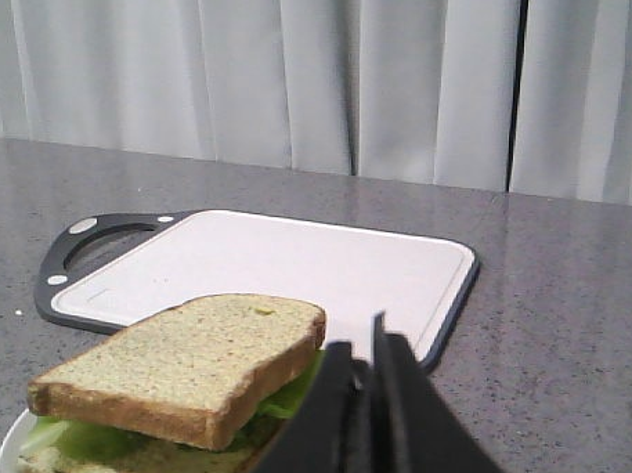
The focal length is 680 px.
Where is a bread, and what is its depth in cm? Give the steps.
Location: (183, 378)
Endpoints: (46, 372), (299, 372)
Apparent size = 299 - 46 = 253 px
Physical size ≈ 12.7 cm
Depth = focal length × physical size / apparent size = 680 × 12.7 / 253 = 34.1 cm
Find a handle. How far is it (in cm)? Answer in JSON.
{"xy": [90, 230], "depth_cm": 64.7}
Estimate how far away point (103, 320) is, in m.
0.508
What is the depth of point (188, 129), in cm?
93.3
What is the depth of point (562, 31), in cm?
73.2
